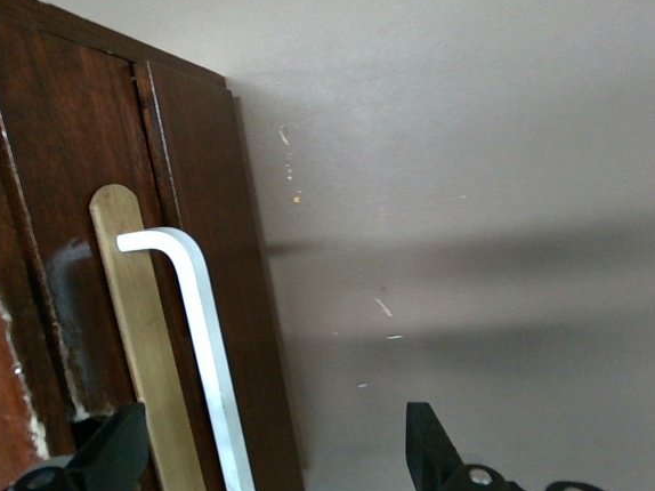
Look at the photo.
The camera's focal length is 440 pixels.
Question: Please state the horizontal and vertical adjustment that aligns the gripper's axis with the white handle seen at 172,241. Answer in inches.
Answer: The gripper should go 1.6 inches left and 2.5 inches up.

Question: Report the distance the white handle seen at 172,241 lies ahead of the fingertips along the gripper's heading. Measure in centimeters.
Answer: 1.6 centimeters along the approach axis.

